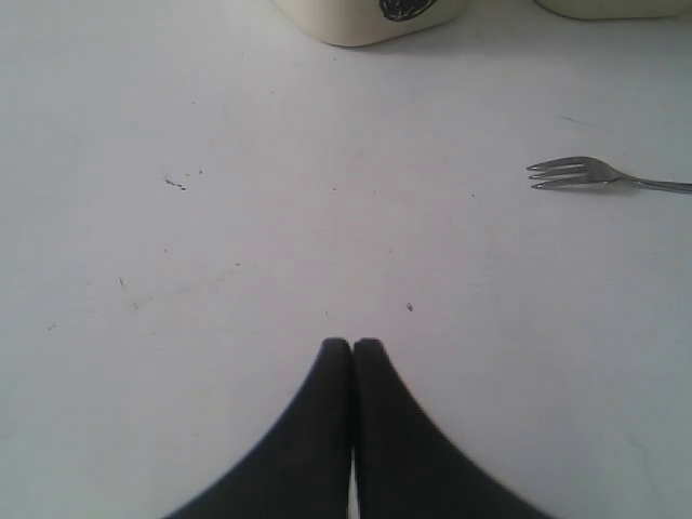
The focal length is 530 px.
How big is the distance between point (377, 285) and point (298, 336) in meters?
0.04

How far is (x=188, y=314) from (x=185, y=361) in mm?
22

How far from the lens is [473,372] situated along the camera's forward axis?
0.696ft

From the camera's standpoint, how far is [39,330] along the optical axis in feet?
0.69

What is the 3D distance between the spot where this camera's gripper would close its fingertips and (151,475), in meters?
0.10

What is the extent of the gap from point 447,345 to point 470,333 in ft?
0.04

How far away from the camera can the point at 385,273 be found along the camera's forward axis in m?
0.24

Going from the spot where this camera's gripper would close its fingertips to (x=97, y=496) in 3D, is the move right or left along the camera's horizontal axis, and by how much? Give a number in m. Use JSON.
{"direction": "left", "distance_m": 0.081}

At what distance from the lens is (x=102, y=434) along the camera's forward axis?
186 mm

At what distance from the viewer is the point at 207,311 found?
0.728 feet

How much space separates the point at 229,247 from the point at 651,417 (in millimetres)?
187

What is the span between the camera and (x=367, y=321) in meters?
0.22

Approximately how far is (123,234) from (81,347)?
0.192 feet

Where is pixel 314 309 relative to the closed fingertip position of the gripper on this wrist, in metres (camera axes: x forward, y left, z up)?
(0.106, 0.014, 0.000)

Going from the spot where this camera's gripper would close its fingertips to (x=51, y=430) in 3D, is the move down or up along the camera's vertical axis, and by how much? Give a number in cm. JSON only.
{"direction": "down", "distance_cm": 3.6}

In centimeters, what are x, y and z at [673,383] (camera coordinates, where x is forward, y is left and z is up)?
(21.7, -13.3, -6.0)

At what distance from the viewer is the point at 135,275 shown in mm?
232

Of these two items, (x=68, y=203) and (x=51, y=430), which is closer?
(x=51, y=430)

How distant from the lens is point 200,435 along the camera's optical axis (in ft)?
0.62

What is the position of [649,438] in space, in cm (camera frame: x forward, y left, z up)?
(20.1, -11.4, -7.6)

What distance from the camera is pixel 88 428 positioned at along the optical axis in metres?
0.19

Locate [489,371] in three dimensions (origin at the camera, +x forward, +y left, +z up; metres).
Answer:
(0.213, -0.058, -0.054)

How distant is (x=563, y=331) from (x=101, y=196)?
223 mm
